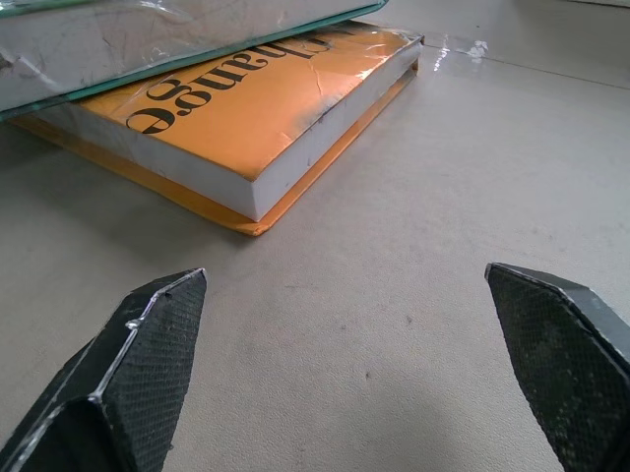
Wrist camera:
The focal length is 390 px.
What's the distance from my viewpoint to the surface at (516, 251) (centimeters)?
14.3

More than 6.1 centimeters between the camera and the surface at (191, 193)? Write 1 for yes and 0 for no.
1

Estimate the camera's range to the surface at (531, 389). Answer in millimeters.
80

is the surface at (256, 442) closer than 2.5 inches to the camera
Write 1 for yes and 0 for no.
0

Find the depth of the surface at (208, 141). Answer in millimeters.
135

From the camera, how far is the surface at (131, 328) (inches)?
2.6

